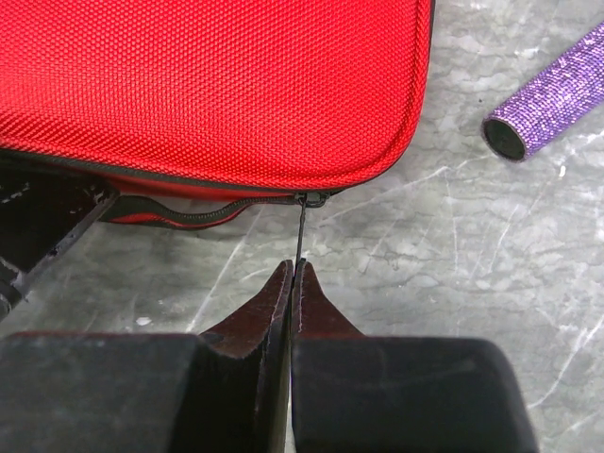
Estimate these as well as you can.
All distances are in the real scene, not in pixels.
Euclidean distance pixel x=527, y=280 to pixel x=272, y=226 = 17.4 centimeters
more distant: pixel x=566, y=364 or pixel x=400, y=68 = pixel x=566, y=364
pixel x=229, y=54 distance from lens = 11.9 centimeters
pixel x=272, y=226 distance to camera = 23.3 centimeters
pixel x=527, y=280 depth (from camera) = 24.8 centimeters
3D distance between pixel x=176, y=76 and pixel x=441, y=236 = 18.8 centimeters
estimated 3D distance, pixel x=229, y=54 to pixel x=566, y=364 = 28.3 centimeters
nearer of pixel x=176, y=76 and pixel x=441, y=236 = pixel x=176, y=76
